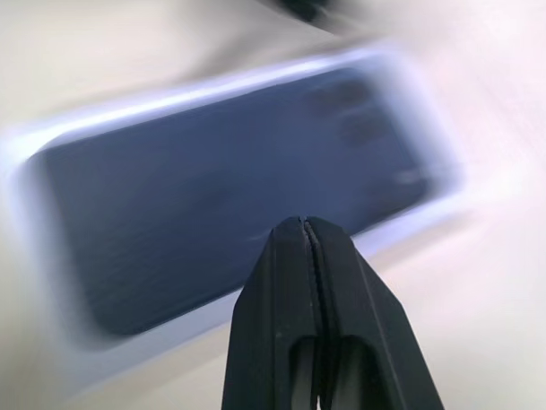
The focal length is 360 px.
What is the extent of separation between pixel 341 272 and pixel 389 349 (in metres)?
0.017

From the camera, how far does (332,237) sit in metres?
0.079

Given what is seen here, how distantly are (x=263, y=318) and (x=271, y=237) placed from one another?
24 millimetres

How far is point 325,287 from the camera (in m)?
0.067

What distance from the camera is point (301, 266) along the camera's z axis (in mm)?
70

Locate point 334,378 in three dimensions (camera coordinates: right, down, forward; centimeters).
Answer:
(1.1, 3.2, 6.4)

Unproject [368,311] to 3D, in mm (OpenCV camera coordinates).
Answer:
(17, 19, 62)

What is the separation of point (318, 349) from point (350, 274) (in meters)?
0.016

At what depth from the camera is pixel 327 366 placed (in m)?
0.063

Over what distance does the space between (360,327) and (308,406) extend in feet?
0.060

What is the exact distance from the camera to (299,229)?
8.4cm

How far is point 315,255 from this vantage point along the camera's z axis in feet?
0.245

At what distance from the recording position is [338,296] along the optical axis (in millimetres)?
65

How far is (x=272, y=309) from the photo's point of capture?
62 mm

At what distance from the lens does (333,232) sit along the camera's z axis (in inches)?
3.18

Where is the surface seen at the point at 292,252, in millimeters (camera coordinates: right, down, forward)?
(4, 10, 74)
